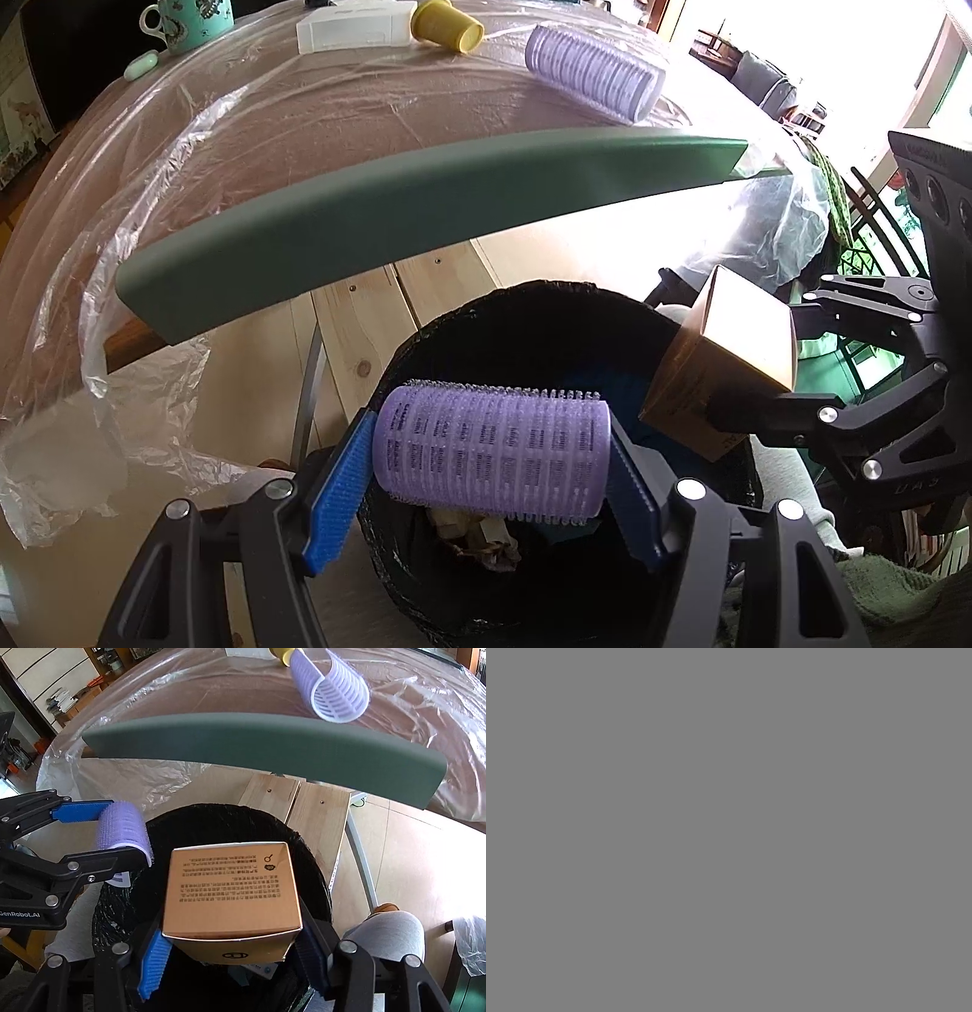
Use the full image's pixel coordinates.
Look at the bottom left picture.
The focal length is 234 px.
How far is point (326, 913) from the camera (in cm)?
16.2
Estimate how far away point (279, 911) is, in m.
0.088
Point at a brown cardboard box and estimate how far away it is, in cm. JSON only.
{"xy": [233, 891], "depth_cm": 9.5}
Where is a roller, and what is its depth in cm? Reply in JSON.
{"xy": [123, 827], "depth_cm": 15.1}
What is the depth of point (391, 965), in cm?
6.5
